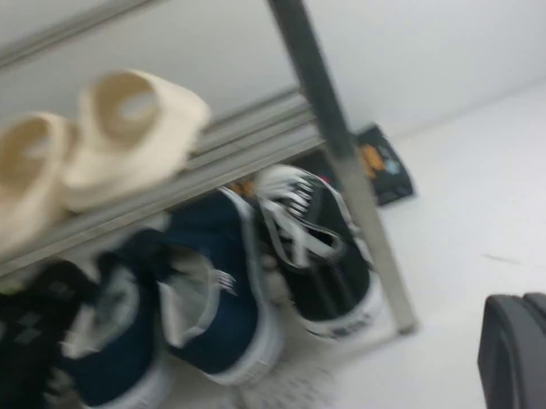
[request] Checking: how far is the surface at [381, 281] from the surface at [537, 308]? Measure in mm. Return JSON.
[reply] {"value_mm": 330}
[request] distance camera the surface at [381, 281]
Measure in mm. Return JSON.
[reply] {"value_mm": 421}
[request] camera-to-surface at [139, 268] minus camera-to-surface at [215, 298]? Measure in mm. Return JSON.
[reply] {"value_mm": 76}
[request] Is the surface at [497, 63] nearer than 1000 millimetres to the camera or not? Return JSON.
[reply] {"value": true}
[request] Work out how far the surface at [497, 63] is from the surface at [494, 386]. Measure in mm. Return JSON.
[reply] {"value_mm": 790}
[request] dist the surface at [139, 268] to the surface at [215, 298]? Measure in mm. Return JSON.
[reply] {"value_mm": 107}
